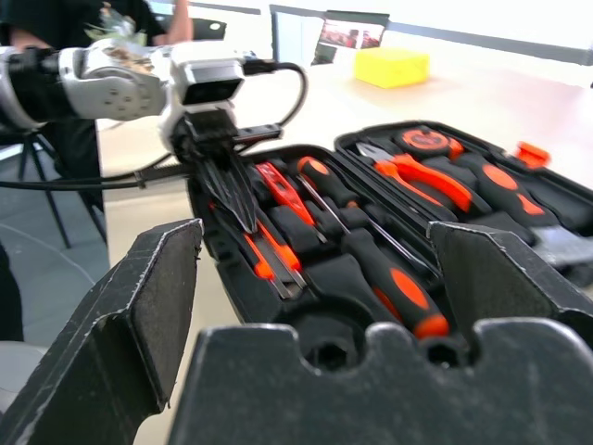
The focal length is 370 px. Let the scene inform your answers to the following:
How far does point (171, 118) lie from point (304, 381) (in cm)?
27.2

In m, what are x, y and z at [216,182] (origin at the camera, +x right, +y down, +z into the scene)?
(-0.058, -0.028, 0.274)

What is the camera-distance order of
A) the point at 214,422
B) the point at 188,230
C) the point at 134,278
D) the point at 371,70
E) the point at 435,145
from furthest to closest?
1. the point at 371,70
2. the point at 435,145
3. the point at 188,230
4. the point at 134,278
5. the point at 214,422

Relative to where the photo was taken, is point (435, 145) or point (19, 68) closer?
point (19, 68)

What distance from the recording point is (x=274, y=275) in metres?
0.223

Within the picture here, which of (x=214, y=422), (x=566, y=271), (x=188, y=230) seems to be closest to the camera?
(x=214, y=422)

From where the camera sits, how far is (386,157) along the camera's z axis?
13.88 inches

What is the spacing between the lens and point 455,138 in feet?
1.250

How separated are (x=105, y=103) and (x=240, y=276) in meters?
0.213

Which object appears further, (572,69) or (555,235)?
(572,69)

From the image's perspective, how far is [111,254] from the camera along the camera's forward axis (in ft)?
0.910

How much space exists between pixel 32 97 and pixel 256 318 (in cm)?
27.3

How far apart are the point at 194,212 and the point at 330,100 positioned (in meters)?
0.390

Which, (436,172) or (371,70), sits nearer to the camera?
(436,172)

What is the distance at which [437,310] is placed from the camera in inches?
7.88

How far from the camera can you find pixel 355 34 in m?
1.011

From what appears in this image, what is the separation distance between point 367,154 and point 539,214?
155mm

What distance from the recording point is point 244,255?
0.239 m

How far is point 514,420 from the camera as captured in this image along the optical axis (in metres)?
0.038

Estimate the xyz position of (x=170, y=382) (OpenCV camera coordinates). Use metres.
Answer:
(-0.024, 0.032, 0.072)

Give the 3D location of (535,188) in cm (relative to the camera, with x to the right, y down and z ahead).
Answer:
(20.0, -2.6, 30.1)

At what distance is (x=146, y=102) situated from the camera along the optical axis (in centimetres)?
33.0

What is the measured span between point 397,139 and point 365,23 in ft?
2.421
